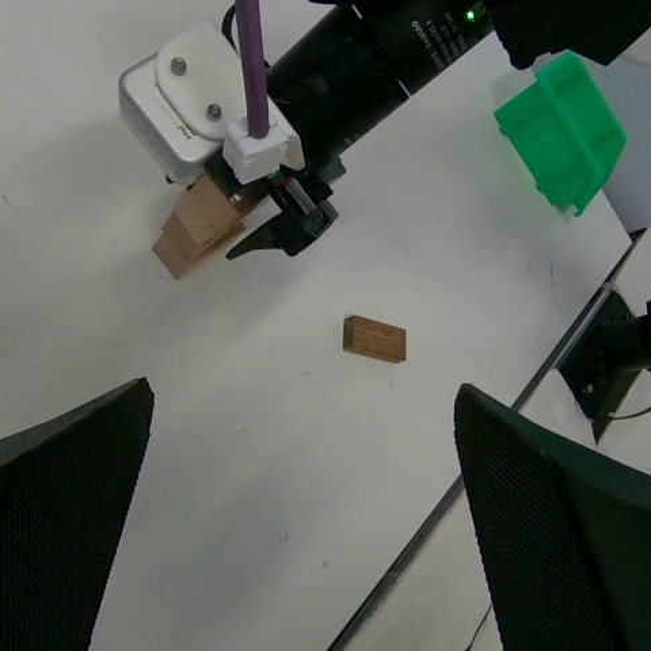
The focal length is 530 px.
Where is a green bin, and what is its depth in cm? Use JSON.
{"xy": [564, 132], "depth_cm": 64.0}
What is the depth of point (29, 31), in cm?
38.0
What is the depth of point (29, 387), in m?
0.324
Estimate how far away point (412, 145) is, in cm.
57.8
